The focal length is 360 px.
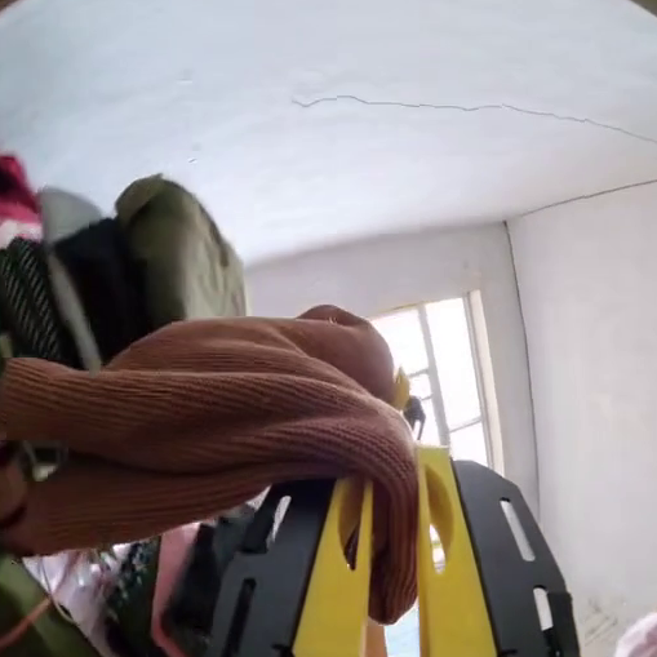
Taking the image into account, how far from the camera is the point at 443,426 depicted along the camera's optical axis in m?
2.854

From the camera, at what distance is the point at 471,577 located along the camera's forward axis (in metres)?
0.061

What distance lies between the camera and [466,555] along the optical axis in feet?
0.217

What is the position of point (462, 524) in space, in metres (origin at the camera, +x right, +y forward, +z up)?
(0.033, 0.076, -0.047)

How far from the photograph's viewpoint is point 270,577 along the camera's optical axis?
6.5 cm

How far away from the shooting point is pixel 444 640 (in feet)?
0.156

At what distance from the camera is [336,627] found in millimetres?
53

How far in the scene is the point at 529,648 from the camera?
4.2cm

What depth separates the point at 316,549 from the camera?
73 mm

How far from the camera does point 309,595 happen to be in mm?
61
